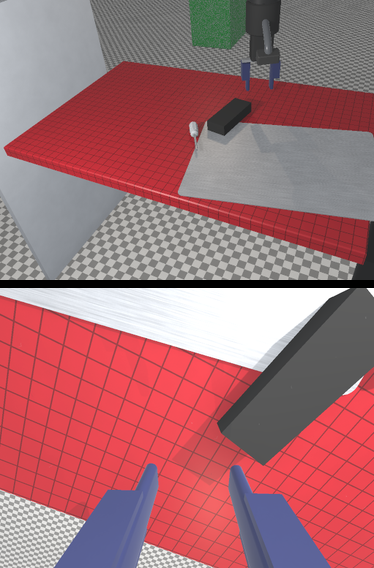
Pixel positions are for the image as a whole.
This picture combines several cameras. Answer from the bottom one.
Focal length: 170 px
**Question:** depth from camera for the spot at pixel (x=164, y=329)
[a] 3 inches
[b] 5 inches
**Answer:** b

**Question:** Can you tell how far the block near (x=305, y=376) is from the camera?
[a] 5 inches
[b] 3 inches
**Answer:** a

**Question:** What's the range from the camera to the spot at pixel (x=333, y=429)?
[a] 2 inches
[b] 6 inches
[c] 11 inches
[d] 4 inches
**Answer:** b

**Question:** Between the spot at pixel (x=62, y=445) and the spot at pixel (x=9, y=319), which is further from where the shot was taken?
[a] the spot at pixel (x=9, y=319)
[b] the spot at pixel (x=62, y=445)
**Answer:** b

**Question:** How far back from the lens is the spot at pixel (x=336, y=324)?
[a] 4 inches
[b] 6 inches
**Answer:** a

**Question:** What's the depth to the spot at pixel (x=32, y=557)?
[a] 46 inches
[b] 24 inches
**Answer:** a

